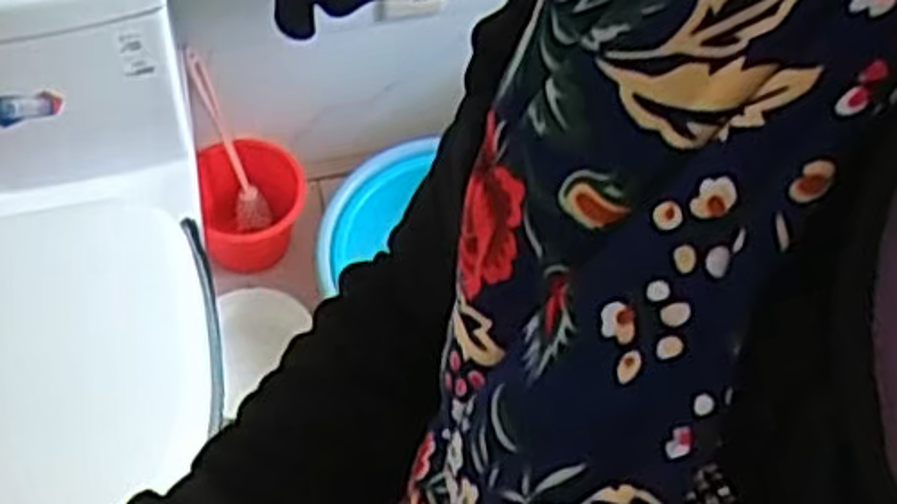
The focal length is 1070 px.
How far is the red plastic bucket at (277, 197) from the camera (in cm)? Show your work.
Endpoints: (251, 137), (251, 275)
Actual size: about 20.0 cm
Size in pixels = 275 - 137 = 138 px
Distance from the camera = focal length * actual size / size in pixels = 1070 * 20.0 / 138 = 155.1 cm
